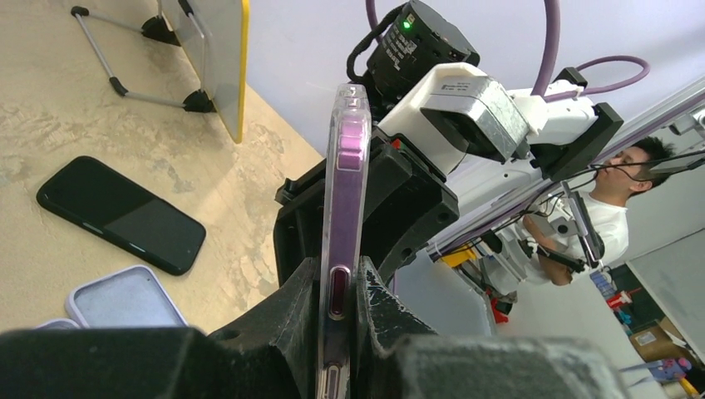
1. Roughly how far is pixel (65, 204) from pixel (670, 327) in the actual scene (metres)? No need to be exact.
3.35 metres
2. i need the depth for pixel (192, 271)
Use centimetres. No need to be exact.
40 centimetres
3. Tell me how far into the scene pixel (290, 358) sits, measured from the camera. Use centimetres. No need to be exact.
7 centimetres
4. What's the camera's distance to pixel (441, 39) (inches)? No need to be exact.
9 inches
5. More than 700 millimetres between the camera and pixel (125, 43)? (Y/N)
N
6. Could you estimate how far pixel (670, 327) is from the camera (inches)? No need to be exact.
97 inches
